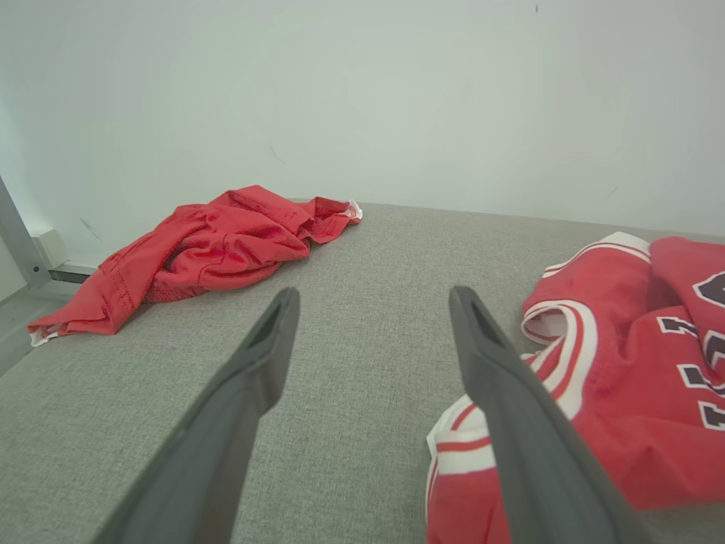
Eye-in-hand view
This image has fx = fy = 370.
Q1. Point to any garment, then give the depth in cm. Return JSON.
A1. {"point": [701, 363], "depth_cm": 18.4}

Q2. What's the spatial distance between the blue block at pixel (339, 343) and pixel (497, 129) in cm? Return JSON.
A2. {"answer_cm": null}

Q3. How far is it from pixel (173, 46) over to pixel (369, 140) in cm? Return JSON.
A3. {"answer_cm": 36.1}

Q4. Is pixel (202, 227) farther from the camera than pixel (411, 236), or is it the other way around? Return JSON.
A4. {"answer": "pixel (411, 236)"}

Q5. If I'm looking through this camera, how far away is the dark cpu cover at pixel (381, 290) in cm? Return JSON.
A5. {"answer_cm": null}

